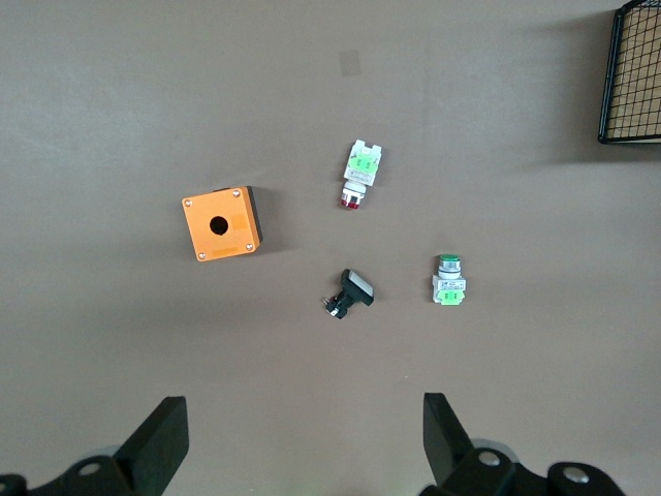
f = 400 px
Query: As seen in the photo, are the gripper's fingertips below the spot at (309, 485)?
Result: no
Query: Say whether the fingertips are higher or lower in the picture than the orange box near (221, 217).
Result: lower
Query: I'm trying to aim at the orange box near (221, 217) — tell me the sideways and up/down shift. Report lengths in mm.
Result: left 122 mm and up 76 mm
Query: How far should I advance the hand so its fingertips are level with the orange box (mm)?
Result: 315 mm
